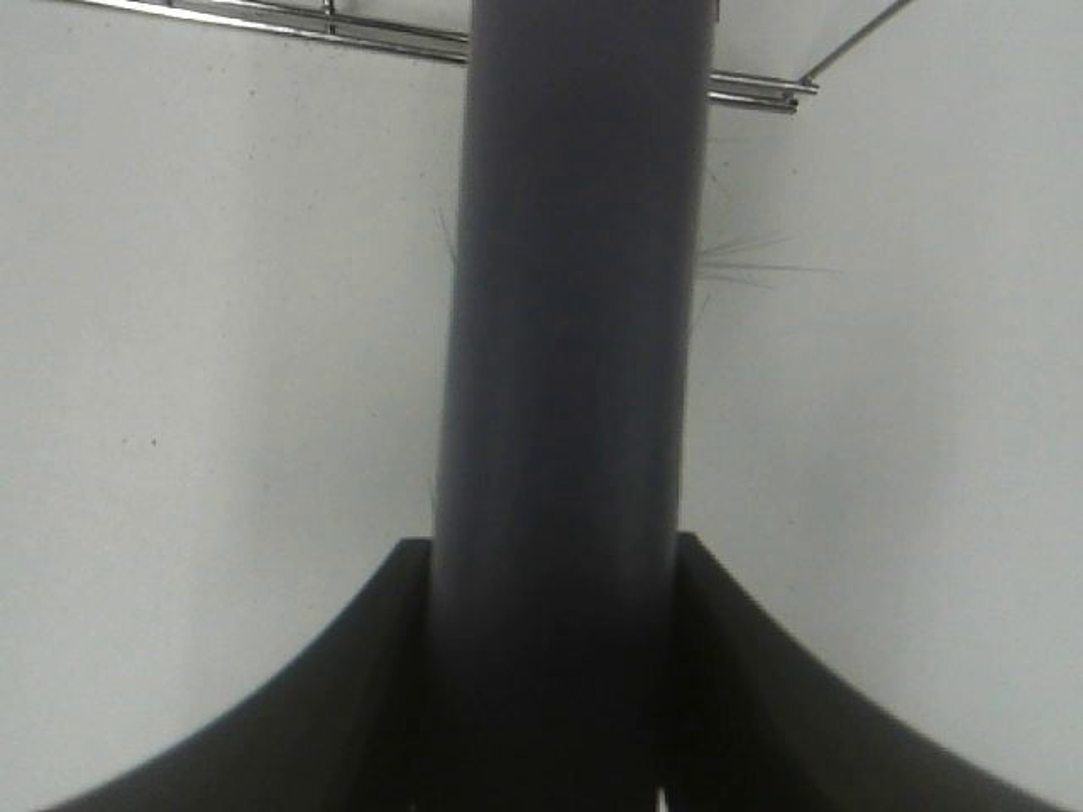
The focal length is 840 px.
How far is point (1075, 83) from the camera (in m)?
0.233
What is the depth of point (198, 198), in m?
0.195
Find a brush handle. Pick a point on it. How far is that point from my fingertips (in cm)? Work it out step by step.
Where the fingertips would meet: pixel (543, 596), depth ≈ 12.0 cm
Brush handle: pixel (576, 339), depth ≈ 9.3 cm
Forward = object depth − fingertip depth = 9.3 − 12.0 = -2.7 cm
Right of the fingertips ≈ 0.4 cm
Down from the fingertips ≈ -3.5 cm
Distance = √(forward² + right² + down²) = √((-2.7)² + 0.4² + (-3.5)²) = 4.4 cm
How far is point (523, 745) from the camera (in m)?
0.092
